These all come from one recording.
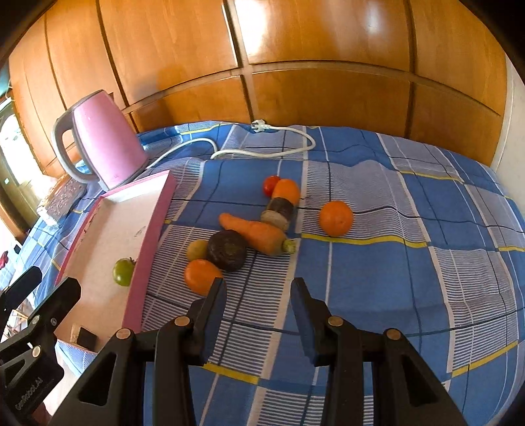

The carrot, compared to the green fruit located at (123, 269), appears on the right side in the image.
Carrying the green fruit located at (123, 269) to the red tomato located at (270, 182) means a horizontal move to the right in the frame.
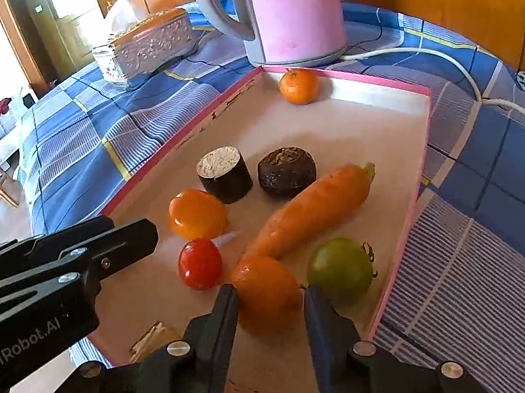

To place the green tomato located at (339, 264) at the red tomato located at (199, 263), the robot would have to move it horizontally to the left in the image.
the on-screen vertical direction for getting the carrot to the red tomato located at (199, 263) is down
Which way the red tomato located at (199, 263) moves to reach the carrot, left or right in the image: right.
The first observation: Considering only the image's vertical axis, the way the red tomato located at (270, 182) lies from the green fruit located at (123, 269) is up.
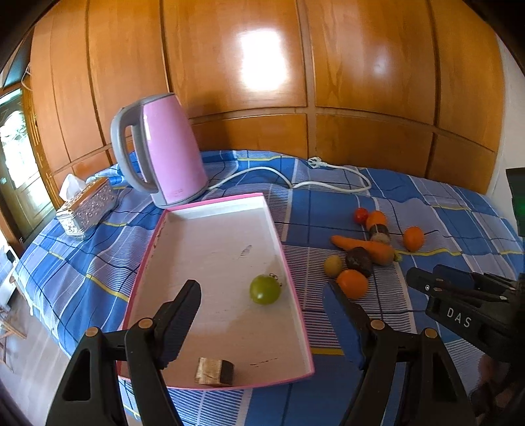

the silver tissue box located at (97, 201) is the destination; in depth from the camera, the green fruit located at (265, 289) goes farther
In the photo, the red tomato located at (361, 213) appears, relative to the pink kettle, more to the right.
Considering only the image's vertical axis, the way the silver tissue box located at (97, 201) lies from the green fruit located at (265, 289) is up.
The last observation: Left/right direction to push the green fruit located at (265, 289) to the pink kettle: left.
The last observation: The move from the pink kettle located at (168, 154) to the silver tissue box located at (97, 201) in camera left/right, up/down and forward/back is 24.6 cm to the left, 7.3 cm down and 5.4 cm forward.
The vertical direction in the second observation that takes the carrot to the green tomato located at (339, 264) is down.
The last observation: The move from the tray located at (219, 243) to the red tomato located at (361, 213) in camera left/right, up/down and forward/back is 23.1 cm to the right, 4.7 cm up and 1.2 cm forward.
